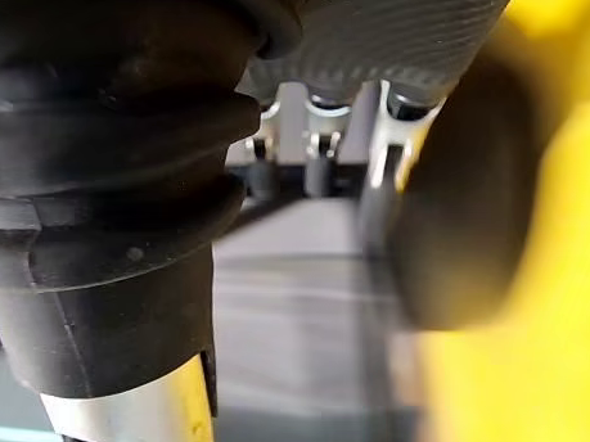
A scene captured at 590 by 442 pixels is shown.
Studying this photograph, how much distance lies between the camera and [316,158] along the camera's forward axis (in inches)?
6.95

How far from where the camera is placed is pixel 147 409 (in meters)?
0.074

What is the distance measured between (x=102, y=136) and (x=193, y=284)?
33 mm

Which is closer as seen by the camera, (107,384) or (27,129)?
(27,129)

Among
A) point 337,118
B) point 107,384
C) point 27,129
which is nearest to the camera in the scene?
point 27,129

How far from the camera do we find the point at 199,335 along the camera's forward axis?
0.251ft

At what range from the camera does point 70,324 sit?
0.201 ft

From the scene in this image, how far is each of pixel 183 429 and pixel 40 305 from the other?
0.137 feet

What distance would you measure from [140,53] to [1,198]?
28mm

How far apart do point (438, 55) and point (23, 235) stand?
0.092 m

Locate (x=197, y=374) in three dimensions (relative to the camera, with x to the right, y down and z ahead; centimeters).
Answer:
(-2.1, 3.2, 7.9)

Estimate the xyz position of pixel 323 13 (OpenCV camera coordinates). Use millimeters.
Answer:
(5, -41, 78)

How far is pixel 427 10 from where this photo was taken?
0.077 meters

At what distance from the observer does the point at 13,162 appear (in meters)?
0.045

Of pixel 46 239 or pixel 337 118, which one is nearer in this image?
pixel 46 239

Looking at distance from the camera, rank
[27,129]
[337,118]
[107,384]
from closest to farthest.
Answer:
[27,129] < [107,384] < [337,118]

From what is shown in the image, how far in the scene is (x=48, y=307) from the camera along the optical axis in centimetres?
5.9

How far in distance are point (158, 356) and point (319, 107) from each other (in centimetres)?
10.8

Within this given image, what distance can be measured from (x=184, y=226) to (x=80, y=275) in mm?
16

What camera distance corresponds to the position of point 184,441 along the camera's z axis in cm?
8.2

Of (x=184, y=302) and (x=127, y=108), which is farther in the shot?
(x=184, y=302)

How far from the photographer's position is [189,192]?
0.062 m

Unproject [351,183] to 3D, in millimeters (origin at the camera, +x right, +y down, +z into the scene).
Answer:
(32, -22, 226)
